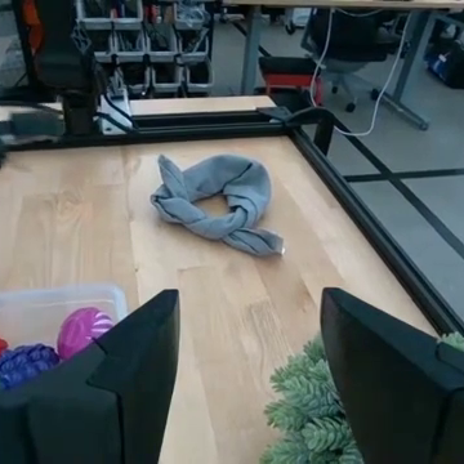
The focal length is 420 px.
If the gripper swept sideways toward the spiky green plant, which of its sides, left or right, would the gripper reach last, as seen from the camera?
=> Right
If the pink round fruit at pixel (88, 322) slid a bit leftward in the camera's view, would the room between it and the gripper become larger or smaller?
=> Larger
In a depth visualization where nearer surfaces are drawn brighter, which would appear darker, the spiky green plant or the pink round fruit at pixel (88, 322)?
=> The pink round fruit
Shifting the spiky green plant which way, left or right in the camera view, would widen the horizontal gap between it and the pink round fruit at pixel (88, 322)?
=> Right
Suppose a depth sensor's output is colored so far things are bright and near things are dark. Which of the spiky green plant or the pink round fruit at pixel (88, 322) shows up darker?
=> The spiky green plant
